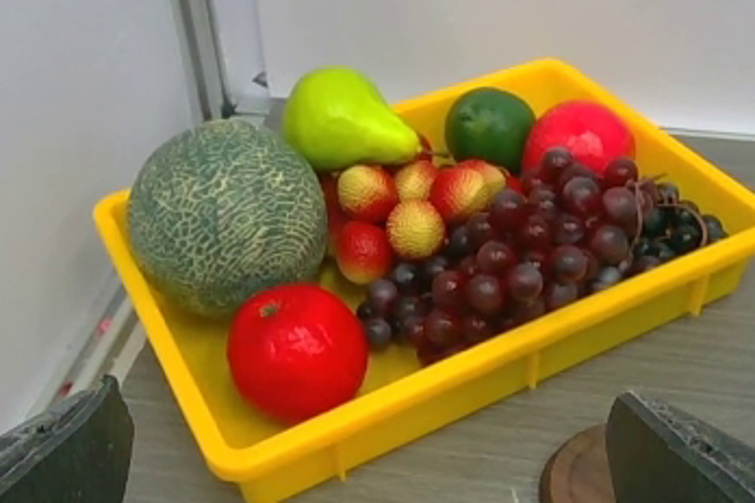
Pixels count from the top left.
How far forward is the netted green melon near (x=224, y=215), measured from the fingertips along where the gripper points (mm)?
roughly 259 mm

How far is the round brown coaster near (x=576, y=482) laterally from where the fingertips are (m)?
right: 0.100 m

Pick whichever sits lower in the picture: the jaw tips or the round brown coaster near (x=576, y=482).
the round brown coaster near (x=576, y=482)

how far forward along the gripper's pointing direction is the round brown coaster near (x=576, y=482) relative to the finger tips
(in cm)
roughly 13.3 cm

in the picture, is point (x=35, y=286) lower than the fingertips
no

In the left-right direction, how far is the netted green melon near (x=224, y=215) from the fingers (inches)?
left: 3.4 in

